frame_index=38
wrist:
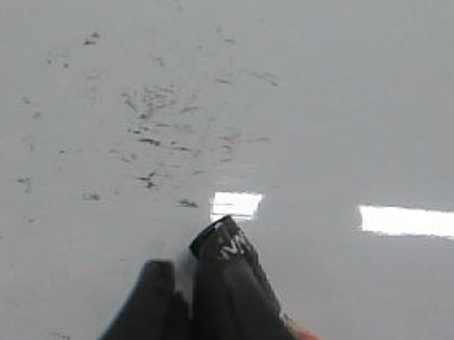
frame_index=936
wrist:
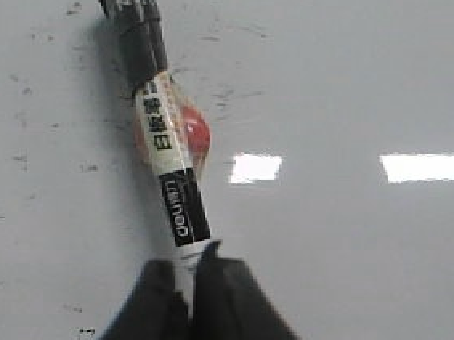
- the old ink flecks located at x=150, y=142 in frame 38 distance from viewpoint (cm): 32.9
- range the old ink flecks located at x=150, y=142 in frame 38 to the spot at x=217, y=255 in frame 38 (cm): 5.6
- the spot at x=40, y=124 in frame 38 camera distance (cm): 32.5
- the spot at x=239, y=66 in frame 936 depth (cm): 32.9
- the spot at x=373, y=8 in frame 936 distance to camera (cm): 33.3
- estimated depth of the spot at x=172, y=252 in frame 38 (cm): 32.5
